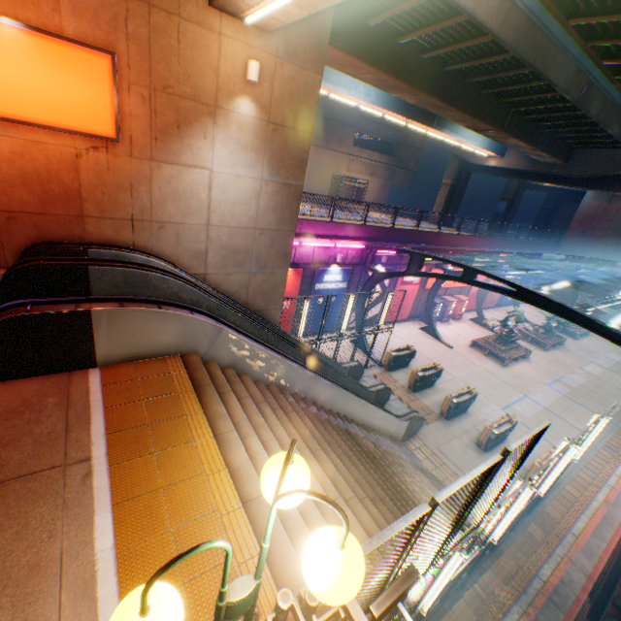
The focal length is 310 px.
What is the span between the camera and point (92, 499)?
3186mm

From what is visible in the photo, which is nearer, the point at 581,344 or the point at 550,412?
the point at 550,412

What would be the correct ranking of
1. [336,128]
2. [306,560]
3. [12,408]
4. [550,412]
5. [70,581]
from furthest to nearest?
[336,128], [550,412], [12,408], [70,581], [306,560]

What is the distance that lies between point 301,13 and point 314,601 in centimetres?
895

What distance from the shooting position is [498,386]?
18734mm

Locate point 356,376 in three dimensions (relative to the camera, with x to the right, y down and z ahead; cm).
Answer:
(240, 347, 1619)

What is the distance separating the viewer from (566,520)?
37.1ft

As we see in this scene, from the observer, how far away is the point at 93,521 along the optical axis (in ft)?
9.87

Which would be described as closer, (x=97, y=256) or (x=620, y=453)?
(x=97, y=256)

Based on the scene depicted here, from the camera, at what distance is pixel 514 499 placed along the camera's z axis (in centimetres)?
652

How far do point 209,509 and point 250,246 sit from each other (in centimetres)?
811

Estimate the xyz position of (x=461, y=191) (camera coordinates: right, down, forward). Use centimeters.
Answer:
(1737, -1369, 3575)

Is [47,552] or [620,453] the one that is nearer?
[47,552]

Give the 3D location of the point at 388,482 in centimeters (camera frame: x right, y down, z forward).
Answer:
(181, 398, 718)

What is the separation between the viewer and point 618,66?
41.7 feet

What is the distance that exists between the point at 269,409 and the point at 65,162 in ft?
23.0

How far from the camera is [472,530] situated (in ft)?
16.5

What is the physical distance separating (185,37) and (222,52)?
0.85 m

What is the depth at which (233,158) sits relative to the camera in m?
8.69

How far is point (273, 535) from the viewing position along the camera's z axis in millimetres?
3217

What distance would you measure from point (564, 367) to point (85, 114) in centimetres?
2996

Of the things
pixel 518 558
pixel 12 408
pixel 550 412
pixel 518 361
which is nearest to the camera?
pixel 12 408

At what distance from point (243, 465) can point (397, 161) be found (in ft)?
156
